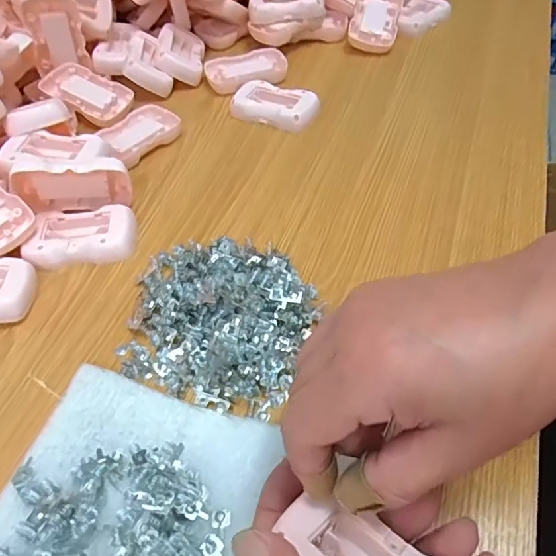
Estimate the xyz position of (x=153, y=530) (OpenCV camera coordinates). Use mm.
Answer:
(-62, 126, 248)

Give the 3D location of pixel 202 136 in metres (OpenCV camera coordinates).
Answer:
(-0.075, -0.141, 0.495)

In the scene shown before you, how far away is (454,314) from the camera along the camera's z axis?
0.592ft

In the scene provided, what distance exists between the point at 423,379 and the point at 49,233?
1.108 ft

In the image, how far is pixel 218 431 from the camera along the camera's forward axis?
285 mm

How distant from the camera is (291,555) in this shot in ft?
0.632

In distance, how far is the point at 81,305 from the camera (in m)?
0.366

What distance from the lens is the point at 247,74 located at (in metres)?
0.545

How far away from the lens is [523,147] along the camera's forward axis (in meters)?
0.455

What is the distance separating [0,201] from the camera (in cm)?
39.2

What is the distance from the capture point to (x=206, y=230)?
1.362 ft

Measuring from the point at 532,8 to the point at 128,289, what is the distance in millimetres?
617

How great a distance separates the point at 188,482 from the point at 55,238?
0.756 ft

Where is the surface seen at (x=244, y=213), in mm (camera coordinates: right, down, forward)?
(-29, -55, 427)

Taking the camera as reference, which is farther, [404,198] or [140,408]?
[404,198]

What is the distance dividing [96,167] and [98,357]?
0.150 metres

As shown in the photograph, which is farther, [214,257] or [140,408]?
[214,257]

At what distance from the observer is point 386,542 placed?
0.214 metres

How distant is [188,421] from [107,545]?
73 millimetres

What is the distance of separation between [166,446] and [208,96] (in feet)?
1.285

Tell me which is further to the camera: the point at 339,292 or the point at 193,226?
the point at 193,226

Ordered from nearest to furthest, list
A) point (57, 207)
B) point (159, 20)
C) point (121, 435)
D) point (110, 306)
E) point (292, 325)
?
point (121, 435) < point (292, 325) < point (110, 306) < point (57, 207) < point (159, 20)

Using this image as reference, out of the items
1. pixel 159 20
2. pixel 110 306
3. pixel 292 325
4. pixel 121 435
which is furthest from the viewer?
pixel 159 20
